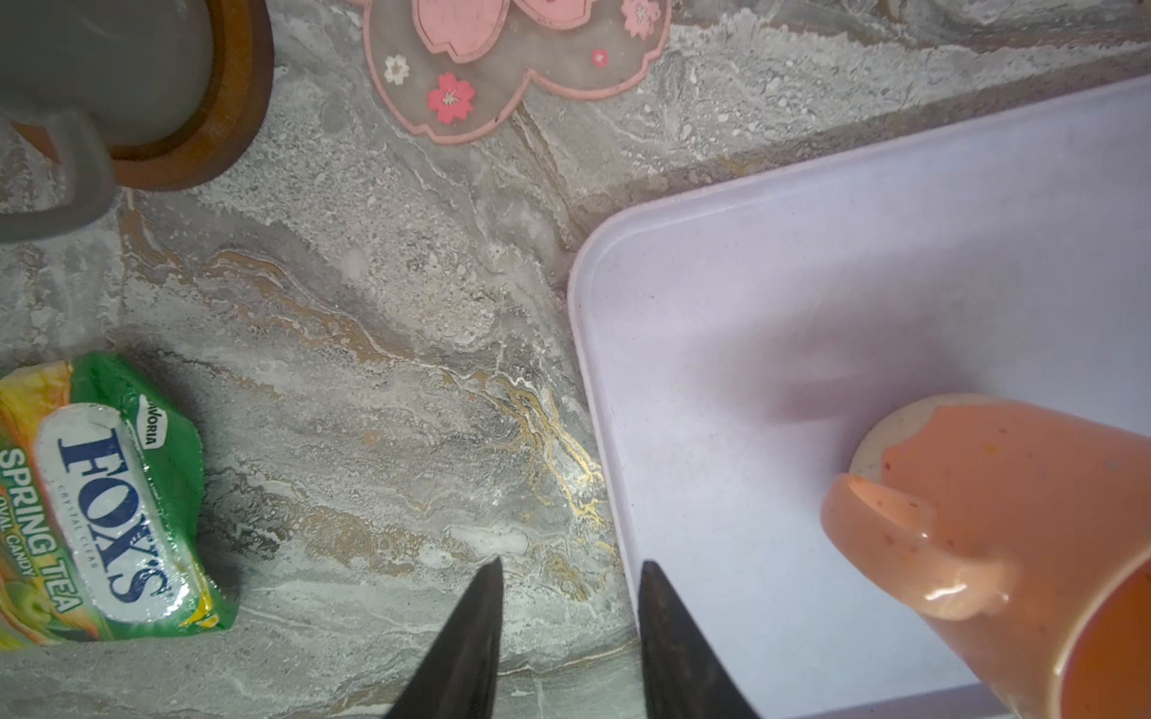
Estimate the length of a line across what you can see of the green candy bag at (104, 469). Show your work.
Physical size ~ 12.6 cm
Edge pixels: (95, 353), (118, 639)
Apparent size = sqrt((118 - 95)**2 + (639 - 353)**2) = 287 px
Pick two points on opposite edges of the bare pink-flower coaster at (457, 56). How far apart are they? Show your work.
Physical size ~ 10.9 cm
Edge pixels: (371, 71), (646, 71)
Apparent size = 646 - 371 = 275 px
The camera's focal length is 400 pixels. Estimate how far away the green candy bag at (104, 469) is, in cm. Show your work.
Depth = focal length * physical size / apparent size = 400 * 12.6 / 287 = 17.6 cm
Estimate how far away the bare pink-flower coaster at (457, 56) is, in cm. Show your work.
Depth = focal length * physical size / apparent size = 400 * 10.9 / 275 = 15.9 cm
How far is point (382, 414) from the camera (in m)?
0.19
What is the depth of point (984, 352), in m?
0.18
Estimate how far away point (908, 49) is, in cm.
16.0
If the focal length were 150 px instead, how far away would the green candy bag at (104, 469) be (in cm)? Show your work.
Depth = focal length * physical size / apparent size = 150 * 12.6 / 287 = 6.6 cm
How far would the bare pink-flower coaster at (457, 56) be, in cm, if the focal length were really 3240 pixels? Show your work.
Depth = focal length * physical size / apparent size = 3240 * 10.9 / 275 = 128.4 cm
